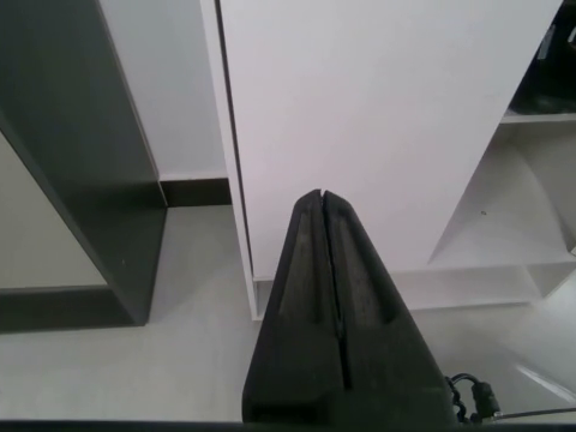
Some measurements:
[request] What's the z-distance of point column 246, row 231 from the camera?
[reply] 466 mm
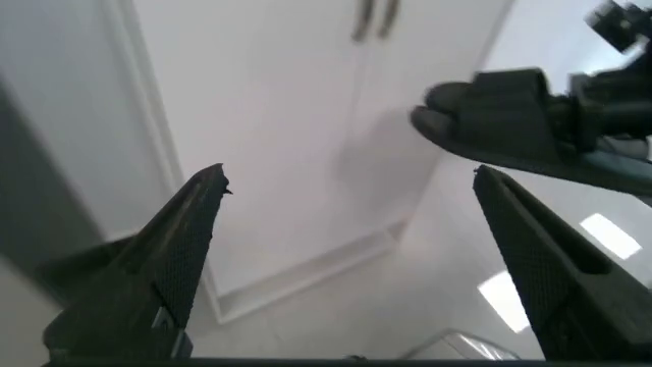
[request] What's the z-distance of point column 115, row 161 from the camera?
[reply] 637 mm
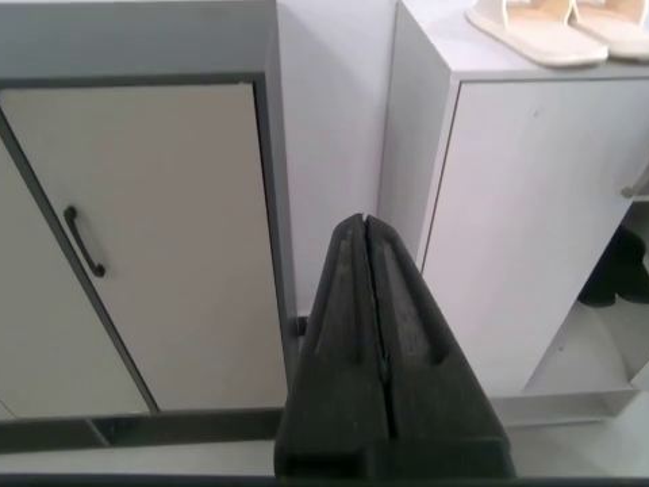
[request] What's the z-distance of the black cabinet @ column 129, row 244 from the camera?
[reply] 532 mm
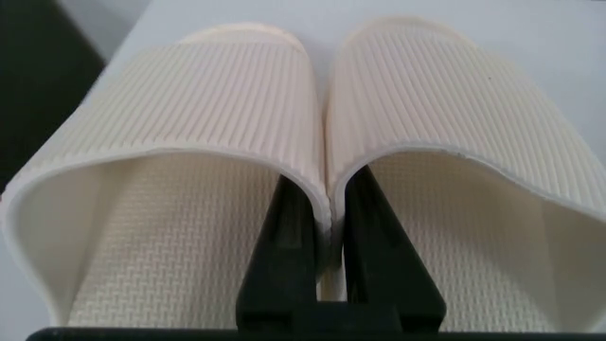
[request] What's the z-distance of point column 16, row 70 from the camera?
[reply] 386 mm
